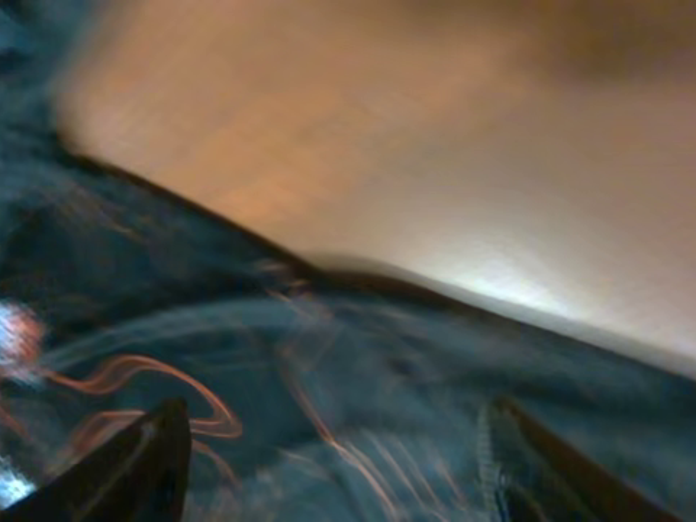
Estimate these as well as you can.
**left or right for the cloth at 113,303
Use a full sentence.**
Relative to the end effector, the cloth at 113,303 falls on the left.

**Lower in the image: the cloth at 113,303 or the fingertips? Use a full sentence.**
In the image, the fingertips appear lower than the cloth at 113,303.

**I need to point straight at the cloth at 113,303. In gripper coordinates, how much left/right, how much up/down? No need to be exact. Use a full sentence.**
In the gripper frame, pointing the fingers straight at the cloth at 113,303 calls for a shift of 14 cm to the left and 7 cm down.

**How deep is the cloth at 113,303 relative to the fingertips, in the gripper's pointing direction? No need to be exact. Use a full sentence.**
Projected onto the approach axis, the distance from the fingertips to the cloth at 113,303 comes to 18 cm.

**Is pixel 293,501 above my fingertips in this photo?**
No.

